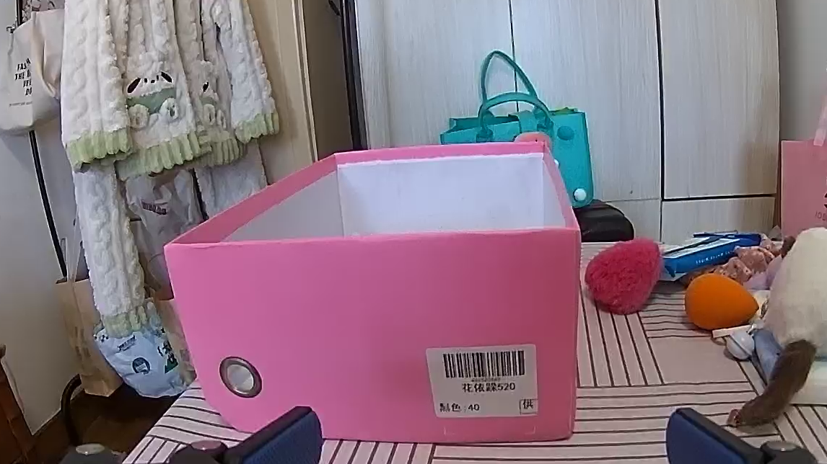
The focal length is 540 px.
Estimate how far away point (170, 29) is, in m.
0.871
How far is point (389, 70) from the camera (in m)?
1.155
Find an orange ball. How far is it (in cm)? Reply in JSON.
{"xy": [717, 301], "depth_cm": 34.5}
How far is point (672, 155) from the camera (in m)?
1.263
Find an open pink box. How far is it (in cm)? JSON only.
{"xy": [378, 319], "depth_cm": 23.6}
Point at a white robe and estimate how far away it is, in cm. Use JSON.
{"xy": [154, 38], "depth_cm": 83.2}
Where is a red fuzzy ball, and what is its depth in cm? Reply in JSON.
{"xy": [623, 276], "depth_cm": 38.5}
